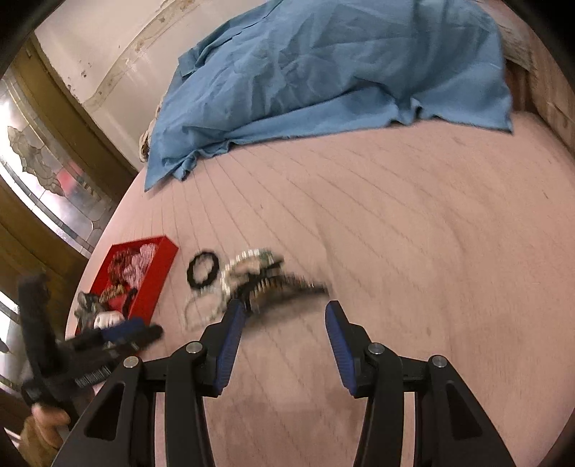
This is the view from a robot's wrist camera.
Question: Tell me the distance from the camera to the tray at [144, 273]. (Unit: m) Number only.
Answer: 0.300

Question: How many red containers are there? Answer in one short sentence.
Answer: There is one red container.

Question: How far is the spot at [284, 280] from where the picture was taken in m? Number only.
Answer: 0.191

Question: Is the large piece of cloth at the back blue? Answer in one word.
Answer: Yes

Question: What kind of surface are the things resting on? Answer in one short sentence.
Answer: They are resting on a light pinkish, padded-looking surface.

